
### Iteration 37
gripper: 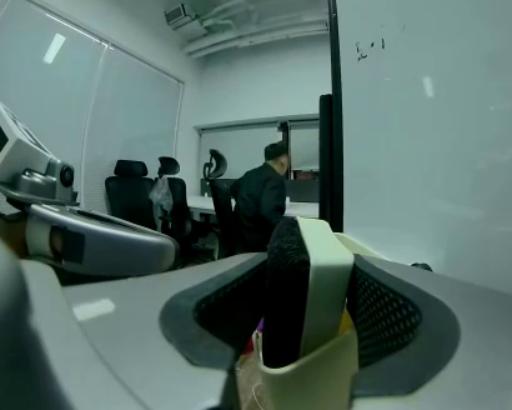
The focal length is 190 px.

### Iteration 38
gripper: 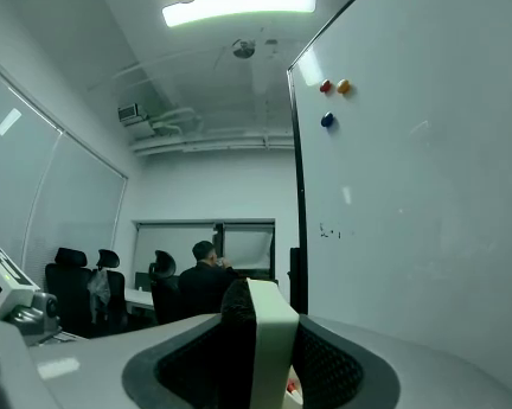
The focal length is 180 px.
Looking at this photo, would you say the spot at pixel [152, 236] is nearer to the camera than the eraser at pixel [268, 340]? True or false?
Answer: False
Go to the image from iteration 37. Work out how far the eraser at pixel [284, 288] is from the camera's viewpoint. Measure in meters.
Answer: 0.09 m
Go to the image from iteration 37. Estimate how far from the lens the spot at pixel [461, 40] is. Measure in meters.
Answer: 0.03 m
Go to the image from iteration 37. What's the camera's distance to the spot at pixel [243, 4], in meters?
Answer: 1.58 m
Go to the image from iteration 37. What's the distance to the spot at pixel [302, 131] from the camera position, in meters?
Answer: 2.18 m
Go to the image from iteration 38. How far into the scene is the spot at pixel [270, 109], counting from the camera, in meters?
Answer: 2.57 m
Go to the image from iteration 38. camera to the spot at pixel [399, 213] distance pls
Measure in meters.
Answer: 0.18 m
